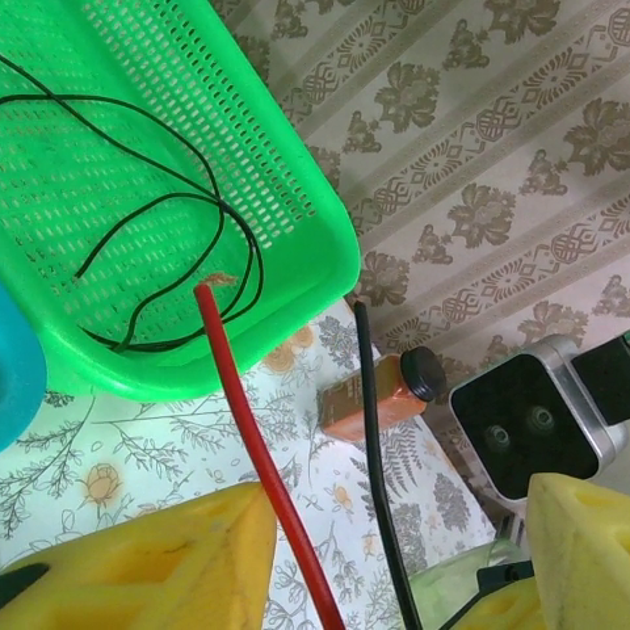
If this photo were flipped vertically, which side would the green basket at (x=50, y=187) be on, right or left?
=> left
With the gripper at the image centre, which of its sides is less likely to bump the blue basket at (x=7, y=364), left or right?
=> right
